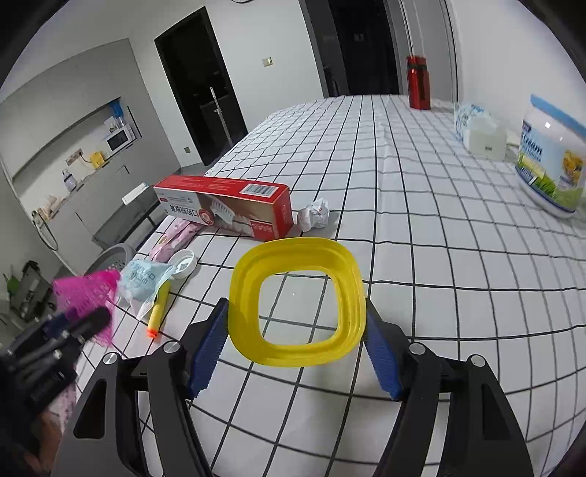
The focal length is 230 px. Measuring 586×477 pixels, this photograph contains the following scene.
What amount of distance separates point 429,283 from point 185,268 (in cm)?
24.9

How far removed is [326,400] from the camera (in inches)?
4.91

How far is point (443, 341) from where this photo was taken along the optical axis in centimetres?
12.8

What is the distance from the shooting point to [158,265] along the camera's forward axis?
0.222 meters

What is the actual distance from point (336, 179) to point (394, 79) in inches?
134.69

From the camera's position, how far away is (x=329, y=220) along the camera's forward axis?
0.245 m

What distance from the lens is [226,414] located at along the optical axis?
12.7 cm

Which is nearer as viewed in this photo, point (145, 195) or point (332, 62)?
point (145, 195)

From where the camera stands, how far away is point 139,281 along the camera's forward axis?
205 mm

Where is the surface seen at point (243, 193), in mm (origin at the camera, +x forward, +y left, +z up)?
(220, 52, 58)

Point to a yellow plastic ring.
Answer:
(297,301)

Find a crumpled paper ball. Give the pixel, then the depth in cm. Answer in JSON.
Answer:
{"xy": [312, 218], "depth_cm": 22.1}

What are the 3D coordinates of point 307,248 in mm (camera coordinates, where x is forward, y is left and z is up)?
(131, -7, 1)

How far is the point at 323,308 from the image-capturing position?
17.5cm

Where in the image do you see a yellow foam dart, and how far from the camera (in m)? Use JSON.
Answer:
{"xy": [159, 309], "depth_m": 0.200}

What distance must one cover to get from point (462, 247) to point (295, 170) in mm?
271

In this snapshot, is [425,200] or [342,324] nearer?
[342,324]

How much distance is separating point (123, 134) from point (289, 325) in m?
3.015

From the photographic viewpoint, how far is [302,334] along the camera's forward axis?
0.164m
